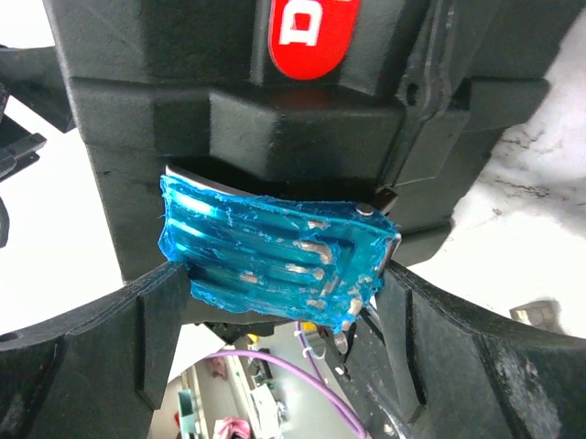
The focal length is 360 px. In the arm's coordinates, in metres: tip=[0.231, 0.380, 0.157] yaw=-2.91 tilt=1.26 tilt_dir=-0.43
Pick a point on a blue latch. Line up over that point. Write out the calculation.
Blue latch: at (276, 257)
Going straight down, the gripper lands at: (280, 268)
Offset right in the picture ≈ 0.020 m
Offset up in the picture ≈ 0.013 m
Picture right, in the arm's axes = (cos(yaw), sin(yaw)) = (cos(-2.91), sin(-2.91)) = (-0.973, -0.230)
Picture up, in the arm's axes = (-sin(yaw), cos(yaw)) = (0.230, -0.973)
Move = offset right × picture right + offset up × picture up = 0.020 × (-0.973, -0.230) + 0.013 × (0.230, -0.973) = (-0.016, -0.017) m
Goal = tip + move = (0.231, 0.380) + (-0.016, -0.017) = (0.215, 0.363) m
Distance to move = √((-0.016)² + (-0.017)²) = 0.023 m
Lined up before moving (within 0.02 m)? 0.023 ≥ 0.02, so no
